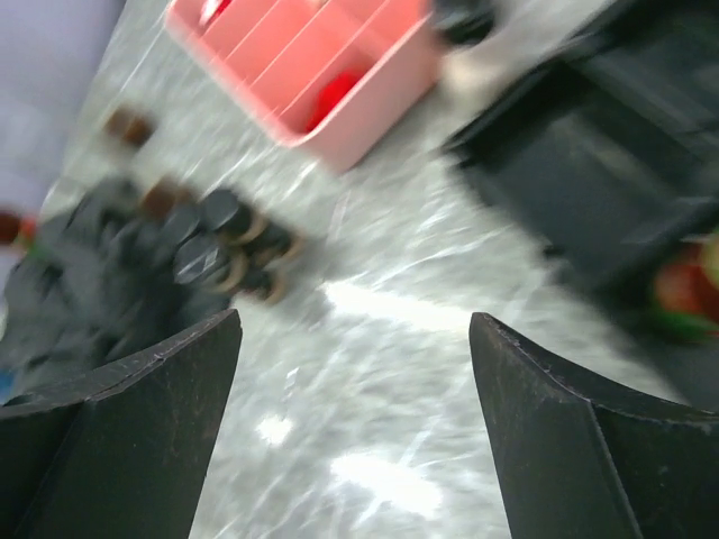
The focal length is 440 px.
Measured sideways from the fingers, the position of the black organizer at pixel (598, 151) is 19 cm to the right.
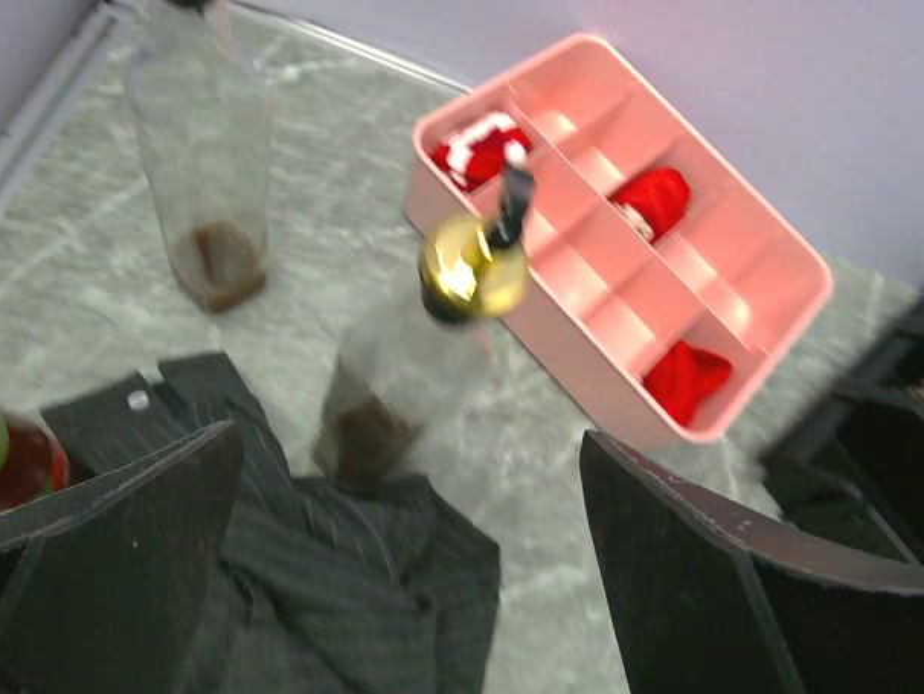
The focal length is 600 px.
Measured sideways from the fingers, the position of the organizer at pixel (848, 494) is 30 cm to the right.
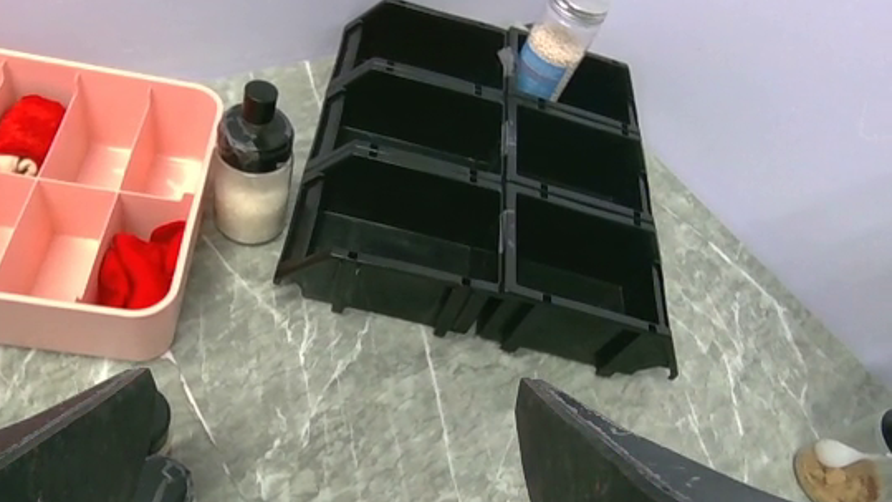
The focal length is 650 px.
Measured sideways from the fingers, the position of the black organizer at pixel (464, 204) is 9 cm to the right.
